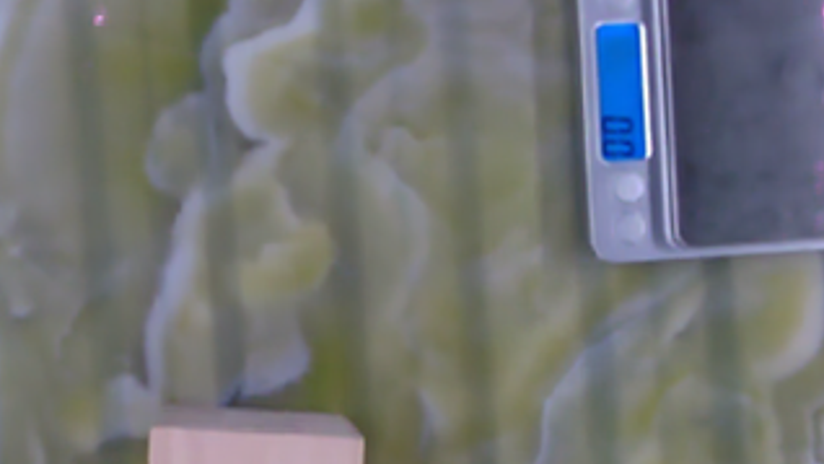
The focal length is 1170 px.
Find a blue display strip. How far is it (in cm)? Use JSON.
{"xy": [620, 37], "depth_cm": 36.9}
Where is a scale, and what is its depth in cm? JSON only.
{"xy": [781, 27], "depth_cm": 36.6}
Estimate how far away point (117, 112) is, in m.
0.376
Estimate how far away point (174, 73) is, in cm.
37.7
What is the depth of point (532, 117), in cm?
37.9
